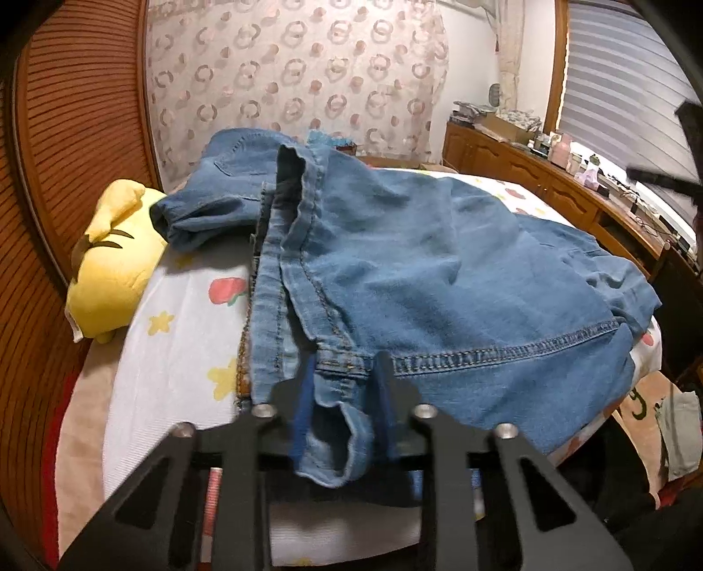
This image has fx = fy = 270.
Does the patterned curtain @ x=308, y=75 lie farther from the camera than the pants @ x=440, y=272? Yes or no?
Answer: yes
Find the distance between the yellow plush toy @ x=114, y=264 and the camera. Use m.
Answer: about 0.339 meters
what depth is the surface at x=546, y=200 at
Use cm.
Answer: about 118.3 centimeters
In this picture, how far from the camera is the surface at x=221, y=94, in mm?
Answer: about 1400 millimeters
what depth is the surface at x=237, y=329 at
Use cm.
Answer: about 18.4 centimeters
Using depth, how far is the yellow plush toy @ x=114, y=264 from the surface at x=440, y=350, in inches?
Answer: about 19.1 inches
